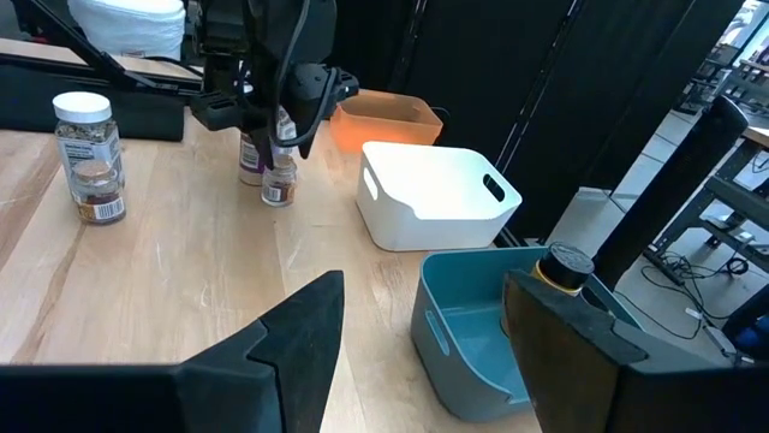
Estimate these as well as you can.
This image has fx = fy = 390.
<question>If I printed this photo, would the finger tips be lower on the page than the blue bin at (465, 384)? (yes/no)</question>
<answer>No.</answer>
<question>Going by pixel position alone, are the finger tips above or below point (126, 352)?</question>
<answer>Above.</answer>
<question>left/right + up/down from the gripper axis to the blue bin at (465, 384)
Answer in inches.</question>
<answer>1.9 in right; 6.6 in down.</answer>
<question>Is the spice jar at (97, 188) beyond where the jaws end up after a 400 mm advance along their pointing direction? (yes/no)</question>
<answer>No.</answer>
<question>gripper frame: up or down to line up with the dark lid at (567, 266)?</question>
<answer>Down.</answer>
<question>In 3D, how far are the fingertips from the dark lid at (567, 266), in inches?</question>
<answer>Roughly 11.5 in.</answer>
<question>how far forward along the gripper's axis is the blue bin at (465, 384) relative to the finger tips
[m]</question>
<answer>Roughly 0.139 m.</answer>
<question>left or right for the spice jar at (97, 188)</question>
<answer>Left.</answer>
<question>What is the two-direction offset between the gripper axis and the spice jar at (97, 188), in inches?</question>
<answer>11.4 in left; 1.9 in down.</answer>
